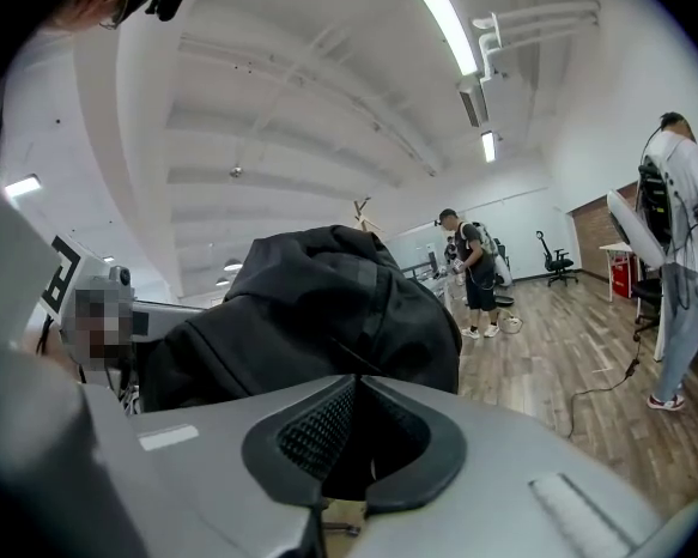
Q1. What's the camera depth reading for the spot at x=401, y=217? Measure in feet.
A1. 18.0

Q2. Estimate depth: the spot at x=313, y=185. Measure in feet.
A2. 14.1

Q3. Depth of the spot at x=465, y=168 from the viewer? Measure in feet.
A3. 12.7

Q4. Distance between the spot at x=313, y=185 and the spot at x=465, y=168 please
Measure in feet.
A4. 13.3

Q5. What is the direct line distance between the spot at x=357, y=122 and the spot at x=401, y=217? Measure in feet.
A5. 11.3

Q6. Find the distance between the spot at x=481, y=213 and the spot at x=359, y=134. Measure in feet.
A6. 11.9

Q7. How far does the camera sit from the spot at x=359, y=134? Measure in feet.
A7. 9.3

